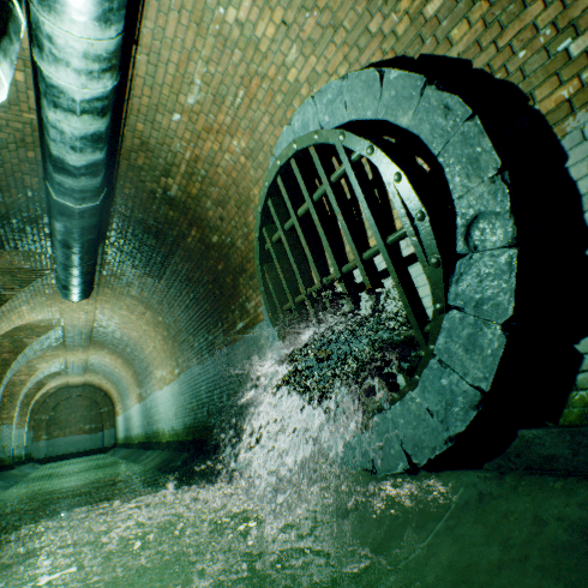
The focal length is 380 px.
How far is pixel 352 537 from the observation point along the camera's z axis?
2.48 metres

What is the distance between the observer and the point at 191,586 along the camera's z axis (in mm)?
2682

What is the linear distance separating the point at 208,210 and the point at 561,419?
5.30m

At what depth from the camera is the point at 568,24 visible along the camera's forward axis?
6.70ft

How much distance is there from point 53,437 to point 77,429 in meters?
1.35

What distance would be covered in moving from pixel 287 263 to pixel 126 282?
693 centimetres

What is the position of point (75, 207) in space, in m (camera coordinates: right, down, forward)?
(-2.71, -1.08, 5.01)

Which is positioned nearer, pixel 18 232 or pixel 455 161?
pixel 455 161

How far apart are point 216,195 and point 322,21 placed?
115 inches

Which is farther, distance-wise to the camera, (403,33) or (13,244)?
(13,244)

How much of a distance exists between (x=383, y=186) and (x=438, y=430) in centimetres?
208

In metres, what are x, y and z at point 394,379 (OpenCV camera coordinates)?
(0.88, 0.74, 3.27)

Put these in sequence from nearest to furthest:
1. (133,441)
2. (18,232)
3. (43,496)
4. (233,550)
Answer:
(233,550) → (18,232) → (43,496) → (133,441)

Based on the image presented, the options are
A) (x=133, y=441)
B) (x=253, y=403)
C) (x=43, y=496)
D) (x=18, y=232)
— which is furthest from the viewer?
(x=133, y=441)

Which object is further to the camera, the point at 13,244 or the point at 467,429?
the point at 13,244

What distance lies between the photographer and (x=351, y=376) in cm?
380

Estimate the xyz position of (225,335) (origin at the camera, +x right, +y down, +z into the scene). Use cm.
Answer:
(-125, 77, 722)

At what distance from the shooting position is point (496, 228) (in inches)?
85.2

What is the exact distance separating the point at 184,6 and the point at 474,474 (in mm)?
4586

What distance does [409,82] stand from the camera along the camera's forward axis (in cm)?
268

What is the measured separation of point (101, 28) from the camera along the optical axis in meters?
2.92

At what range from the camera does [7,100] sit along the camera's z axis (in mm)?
4579

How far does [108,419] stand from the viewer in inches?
1081
